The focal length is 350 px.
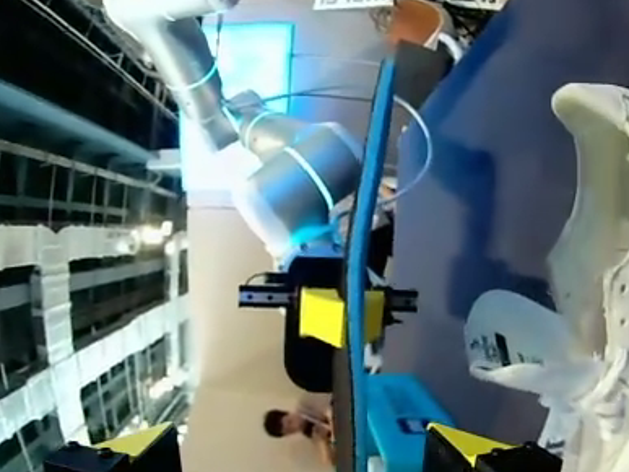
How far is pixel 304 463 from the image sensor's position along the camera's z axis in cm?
205.6

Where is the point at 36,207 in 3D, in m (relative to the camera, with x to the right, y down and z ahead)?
(-4.092, -0.652, 3.902)

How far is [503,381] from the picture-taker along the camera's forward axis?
0.403ft

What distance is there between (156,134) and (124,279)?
3053 mm

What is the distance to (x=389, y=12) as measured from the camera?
1576mm

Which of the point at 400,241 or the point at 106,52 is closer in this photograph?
the point at 400,241

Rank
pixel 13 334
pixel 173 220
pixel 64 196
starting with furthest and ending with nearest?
pixel 173 220
pixel 64 196
pixel 13 334

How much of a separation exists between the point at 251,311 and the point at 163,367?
203.09 inches

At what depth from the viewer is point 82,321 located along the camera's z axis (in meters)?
4.424

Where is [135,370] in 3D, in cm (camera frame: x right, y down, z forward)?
(-342.6, 243.1, 554.2)

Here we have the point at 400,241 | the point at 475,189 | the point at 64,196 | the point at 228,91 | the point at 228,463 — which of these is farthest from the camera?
the point at 64,196

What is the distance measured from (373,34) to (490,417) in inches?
91.00

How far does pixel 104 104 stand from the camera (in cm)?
477.6

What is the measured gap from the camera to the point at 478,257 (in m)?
0.478

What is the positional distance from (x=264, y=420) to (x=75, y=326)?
392.6 cm

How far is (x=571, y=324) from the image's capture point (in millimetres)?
160

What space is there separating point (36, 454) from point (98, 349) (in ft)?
6.458

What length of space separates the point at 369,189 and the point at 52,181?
5.806 m

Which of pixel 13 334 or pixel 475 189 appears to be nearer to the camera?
pixel 475 189

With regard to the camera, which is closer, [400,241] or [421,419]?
[421,419]

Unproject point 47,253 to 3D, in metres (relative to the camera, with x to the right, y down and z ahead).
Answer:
(-3.527, 0.047, 3.582)

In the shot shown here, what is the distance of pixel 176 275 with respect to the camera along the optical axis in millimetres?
6733

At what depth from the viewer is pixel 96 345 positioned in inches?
168.89
